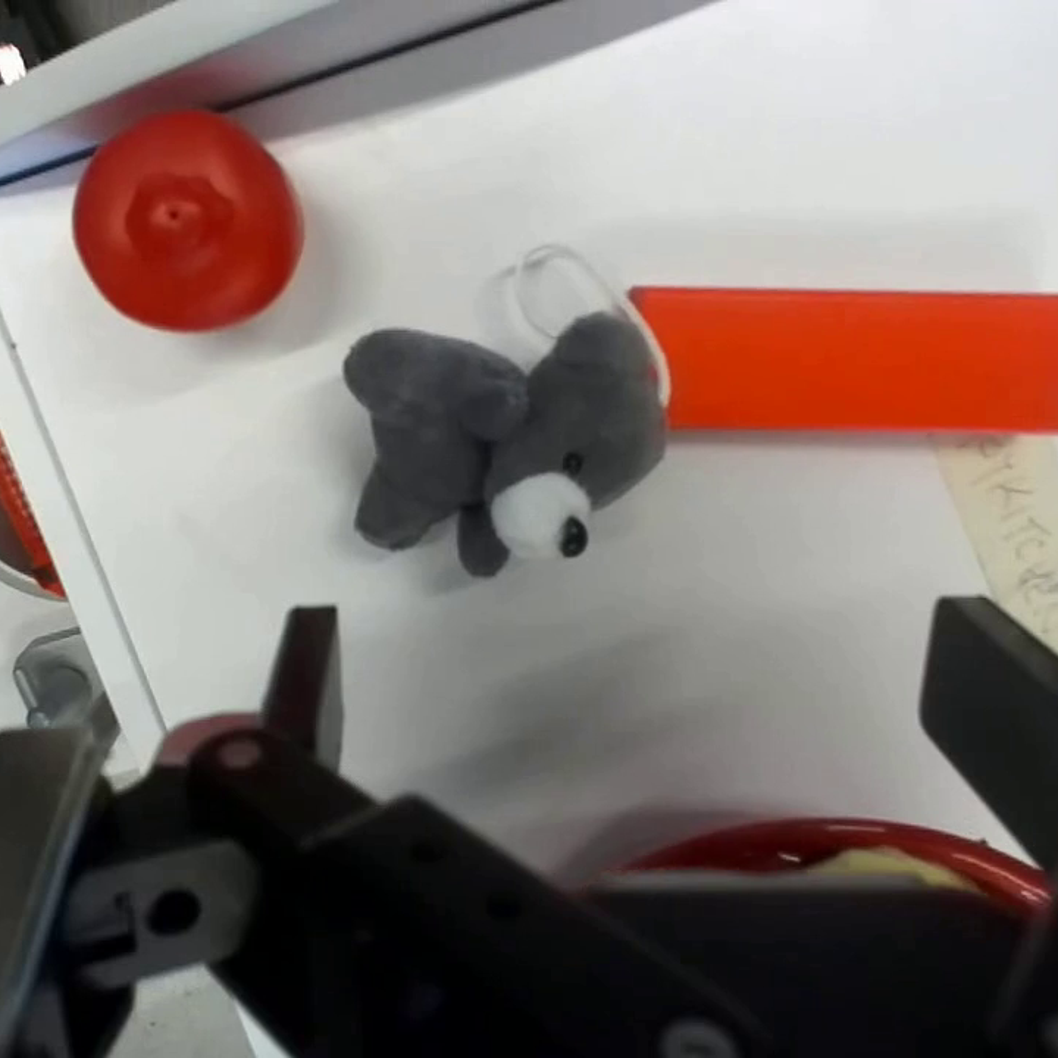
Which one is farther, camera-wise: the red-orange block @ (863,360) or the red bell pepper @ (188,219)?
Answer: the red-orange block
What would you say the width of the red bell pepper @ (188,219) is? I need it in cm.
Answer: roughly 4 cm
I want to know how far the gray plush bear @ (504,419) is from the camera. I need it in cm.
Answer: roughly 20 cm
